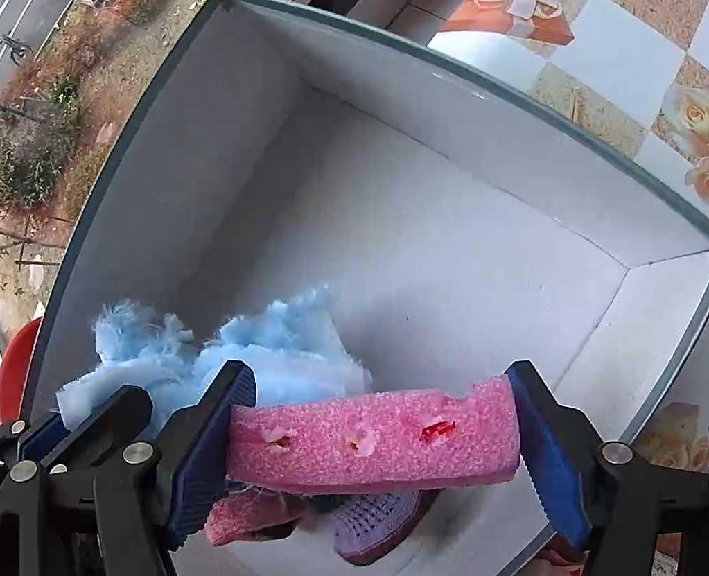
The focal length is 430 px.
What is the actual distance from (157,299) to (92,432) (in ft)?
0.388

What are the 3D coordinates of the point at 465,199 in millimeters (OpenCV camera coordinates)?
(53, -42, 196)

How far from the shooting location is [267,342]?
16.5cm

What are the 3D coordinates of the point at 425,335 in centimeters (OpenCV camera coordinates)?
(3.4, 2.3, 20.3)

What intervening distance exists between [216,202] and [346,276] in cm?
8.3

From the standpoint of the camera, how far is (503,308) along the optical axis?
191 mm

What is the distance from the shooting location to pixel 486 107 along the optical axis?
0.117 meters

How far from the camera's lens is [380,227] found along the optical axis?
210mm

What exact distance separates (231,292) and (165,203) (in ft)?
0.222

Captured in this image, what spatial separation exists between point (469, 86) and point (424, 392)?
0.279 ft

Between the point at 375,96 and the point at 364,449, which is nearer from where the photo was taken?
the point at 364,449

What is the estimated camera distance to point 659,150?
0.556 feet

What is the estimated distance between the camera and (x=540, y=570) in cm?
13.0

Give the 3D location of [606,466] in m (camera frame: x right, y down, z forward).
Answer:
(0.047, 0.036, 0.067)

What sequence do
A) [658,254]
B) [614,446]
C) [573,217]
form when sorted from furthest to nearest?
[573,217], [658,254], [614,446]

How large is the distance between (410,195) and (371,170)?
0.024m

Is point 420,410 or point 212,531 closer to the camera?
point 420,410

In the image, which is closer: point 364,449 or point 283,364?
point 364,449

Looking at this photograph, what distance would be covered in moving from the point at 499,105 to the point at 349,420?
9.4 centimetres

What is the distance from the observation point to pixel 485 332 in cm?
19.4

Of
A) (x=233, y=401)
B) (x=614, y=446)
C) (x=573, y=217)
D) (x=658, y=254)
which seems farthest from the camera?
(x=573, y=217)

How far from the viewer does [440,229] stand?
0.200 m

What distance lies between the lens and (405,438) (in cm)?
8.8
